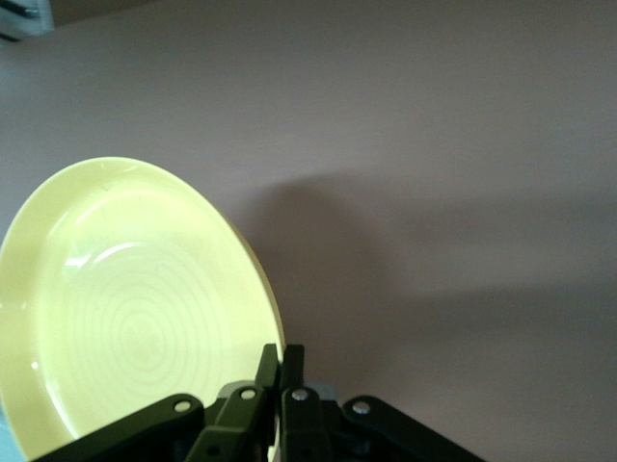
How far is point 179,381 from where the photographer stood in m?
0.203

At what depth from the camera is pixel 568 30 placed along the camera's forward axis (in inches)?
9.56

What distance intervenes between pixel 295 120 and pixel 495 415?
0.907 ft

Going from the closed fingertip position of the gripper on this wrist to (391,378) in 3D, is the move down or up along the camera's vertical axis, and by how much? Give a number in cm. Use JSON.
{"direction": "down", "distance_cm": 5.9}

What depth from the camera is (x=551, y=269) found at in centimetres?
26.0

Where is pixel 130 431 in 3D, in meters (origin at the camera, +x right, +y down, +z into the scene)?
(-0.047, 0.052, 0.097)

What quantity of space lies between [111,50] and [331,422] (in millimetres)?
371

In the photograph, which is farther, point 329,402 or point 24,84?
point 24,84

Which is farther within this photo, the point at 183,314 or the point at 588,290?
the point at 588,290

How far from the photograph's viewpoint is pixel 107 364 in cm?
21.9

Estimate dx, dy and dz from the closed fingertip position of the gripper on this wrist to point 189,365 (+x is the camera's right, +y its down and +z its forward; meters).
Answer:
(-0.055, 0.012, 0.037)

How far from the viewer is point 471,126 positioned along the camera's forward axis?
26.5 centimetres

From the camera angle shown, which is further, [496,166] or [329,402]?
[496,166]

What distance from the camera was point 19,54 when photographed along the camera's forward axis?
1.204 feet

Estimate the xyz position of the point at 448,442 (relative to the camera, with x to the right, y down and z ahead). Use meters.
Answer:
(0.035, 0.054, 0.095)

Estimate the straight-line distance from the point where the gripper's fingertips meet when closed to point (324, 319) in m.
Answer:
0.150

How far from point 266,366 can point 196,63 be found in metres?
0.277

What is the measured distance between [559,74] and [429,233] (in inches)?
5.34

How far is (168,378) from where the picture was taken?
0.206 meters

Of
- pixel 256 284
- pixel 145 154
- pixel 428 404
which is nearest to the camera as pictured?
pixel 256 284

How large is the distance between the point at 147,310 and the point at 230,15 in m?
0.244

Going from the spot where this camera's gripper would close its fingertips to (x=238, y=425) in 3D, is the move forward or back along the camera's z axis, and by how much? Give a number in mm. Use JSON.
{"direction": "back", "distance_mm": 66}

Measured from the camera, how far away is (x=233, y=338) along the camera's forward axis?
0.619 ft

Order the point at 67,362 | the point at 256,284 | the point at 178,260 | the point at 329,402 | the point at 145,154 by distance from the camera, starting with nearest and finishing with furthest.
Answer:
the point at 329,402 < the point at 256,284 < the point at 178,260 < the point at 67,362 < the point at 145,154

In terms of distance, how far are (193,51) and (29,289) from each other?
222mm

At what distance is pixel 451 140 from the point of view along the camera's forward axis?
0.883ft

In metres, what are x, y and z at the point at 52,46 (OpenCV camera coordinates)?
(-0.249, -0.179, 0.356)
